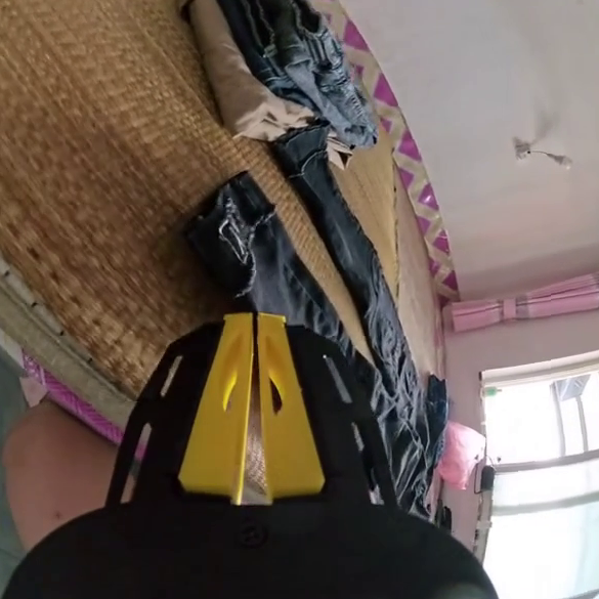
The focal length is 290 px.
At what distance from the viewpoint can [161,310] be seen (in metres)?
0.174

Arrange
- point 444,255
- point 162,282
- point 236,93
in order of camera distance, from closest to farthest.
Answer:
point 162,282
point 236,93
point 444,255

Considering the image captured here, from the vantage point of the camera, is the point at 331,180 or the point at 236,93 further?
the point at 331,180

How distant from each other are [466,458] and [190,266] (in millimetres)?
1633

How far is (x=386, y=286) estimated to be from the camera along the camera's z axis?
659 millimetres

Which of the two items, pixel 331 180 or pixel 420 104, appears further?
pixel 420 104

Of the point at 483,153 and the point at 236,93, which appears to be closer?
the point at 236,93

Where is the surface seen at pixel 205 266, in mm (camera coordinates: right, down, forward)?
(-72, -26, 214)

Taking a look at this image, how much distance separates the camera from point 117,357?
0.458 feet

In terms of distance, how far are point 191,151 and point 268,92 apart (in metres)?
0.118

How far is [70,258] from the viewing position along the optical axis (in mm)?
125

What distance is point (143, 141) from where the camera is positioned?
0.604 feet

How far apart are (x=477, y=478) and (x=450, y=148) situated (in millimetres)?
2161

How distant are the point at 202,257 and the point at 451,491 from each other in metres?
2.095

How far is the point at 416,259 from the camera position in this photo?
1465 millimetres

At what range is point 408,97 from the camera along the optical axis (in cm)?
155.6

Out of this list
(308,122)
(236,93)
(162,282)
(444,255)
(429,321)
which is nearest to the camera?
(162,282)

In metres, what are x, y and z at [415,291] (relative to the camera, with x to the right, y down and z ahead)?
(0.487, -0.036, 1.173)

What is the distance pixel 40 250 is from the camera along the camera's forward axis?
0.109 meters

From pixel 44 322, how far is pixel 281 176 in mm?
312

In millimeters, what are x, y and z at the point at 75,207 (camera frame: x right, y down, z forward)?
(-129, -56, 131)

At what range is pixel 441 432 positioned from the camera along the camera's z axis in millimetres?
990

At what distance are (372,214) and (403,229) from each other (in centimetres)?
62.9
